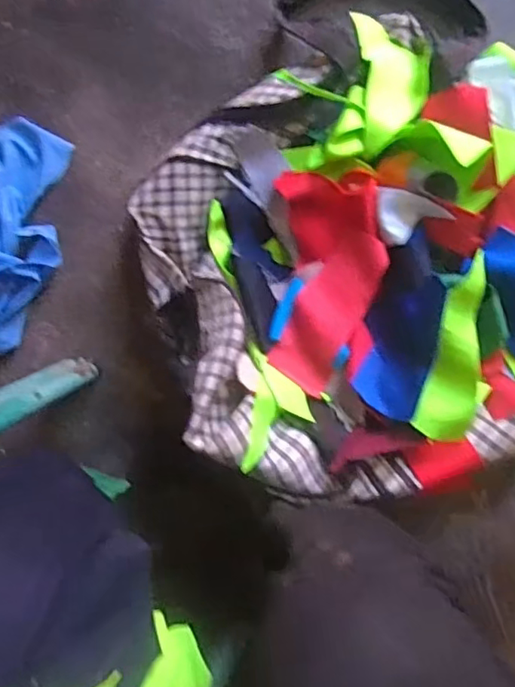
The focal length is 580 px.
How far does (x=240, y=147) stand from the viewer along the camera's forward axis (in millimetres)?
615

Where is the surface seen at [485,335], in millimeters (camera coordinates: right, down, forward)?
(216, -8, 556)

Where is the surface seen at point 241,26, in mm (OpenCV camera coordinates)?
(-18, -365, 652)

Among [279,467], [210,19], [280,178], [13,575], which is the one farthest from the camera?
[210,19]

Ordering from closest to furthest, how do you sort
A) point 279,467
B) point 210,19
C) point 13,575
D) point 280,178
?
point 13,575 → point 279,467 → point 280,178 → point 210,19

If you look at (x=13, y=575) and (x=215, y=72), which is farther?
(x=215, y=72)

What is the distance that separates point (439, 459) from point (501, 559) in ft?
0.531

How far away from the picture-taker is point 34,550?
28.0cm

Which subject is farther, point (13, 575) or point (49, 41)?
point (49, 41)

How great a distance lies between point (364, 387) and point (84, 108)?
46.2cm

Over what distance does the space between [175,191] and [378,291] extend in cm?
23.7

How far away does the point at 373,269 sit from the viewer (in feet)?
1.860

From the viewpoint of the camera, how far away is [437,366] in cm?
54.6

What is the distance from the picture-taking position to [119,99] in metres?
0.674

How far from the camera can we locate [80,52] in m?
0.680

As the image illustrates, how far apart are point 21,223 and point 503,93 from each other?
21.82 inches

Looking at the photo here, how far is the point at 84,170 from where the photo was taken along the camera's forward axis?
67.2cm

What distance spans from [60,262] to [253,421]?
0.314 meters

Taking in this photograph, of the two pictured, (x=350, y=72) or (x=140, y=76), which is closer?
(x=350, y=72)

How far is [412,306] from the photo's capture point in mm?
547

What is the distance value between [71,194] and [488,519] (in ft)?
1.974

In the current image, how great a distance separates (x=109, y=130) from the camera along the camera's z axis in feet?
2.206

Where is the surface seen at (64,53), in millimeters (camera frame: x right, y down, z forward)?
(-233, -350, 680)
